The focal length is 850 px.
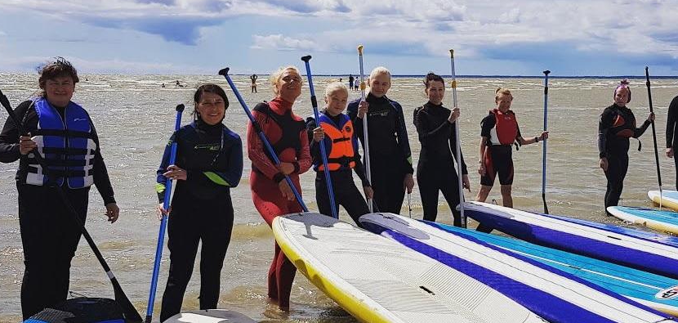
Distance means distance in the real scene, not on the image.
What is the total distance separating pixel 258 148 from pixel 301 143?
33 cm

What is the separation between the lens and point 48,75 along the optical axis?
16.2 ft

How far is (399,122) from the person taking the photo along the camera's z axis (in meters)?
7.13

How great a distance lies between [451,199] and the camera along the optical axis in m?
7.91

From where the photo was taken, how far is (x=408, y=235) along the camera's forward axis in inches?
257

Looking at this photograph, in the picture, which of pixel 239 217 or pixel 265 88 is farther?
pixel 265 88

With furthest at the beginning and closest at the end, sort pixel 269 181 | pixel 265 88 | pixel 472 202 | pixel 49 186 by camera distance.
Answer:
pixel 265 88
pixel 472 202
pixel 269 181
pixel 49 186

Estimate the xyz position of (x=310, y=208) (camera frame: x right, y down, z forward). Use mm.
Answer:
(-334, 589, 10598)

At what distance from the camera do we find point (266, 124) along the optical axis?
5.98 metres

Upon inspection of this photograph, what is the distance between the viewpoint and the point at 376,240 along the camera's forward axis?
6.07 meters

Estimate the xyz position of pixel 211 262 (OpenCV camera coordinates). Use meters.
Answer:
(-0.78, 0.63, 5.40)

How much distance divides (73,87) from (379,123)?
9.55 ft

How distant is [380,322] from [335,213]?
195cm

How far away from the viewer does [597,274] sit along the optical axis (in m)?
6.37

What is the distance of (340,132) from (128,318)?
2153 mm

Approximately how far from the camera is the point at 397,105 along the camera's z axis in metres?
7.24

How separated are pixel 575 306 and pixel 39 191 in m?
3.26

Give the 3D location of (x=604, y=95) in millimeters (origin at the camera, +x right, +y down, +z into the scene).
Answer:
(15932, -4022, 49603)

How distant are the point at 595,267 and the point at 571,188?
224 inches

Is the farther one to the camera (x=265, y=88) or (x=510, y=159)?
(x=265, y=88)

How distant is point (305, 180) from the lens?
13.0 metres

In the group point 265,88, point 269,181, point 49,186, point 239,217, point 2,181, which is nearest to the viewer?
point 49,186

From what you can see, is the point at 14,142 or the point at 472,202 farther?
the point at 472,202
